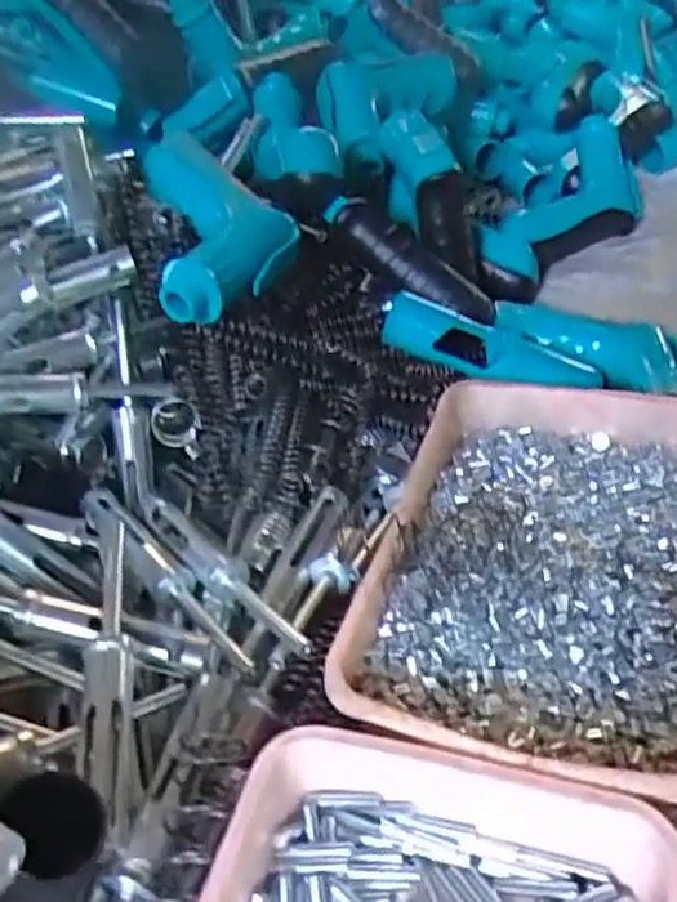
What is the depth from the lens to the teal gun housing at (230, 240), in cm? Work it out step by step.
Edges: (183, 132), (183, 324)
Actual size across the view: about 10.2 cm
Size in the image = 324 - 132 = 192 px
Focal length: about 830 px
Depth = focal length * actual size / size in the image = 830 * 10.2 / 192 = 44.1 cm
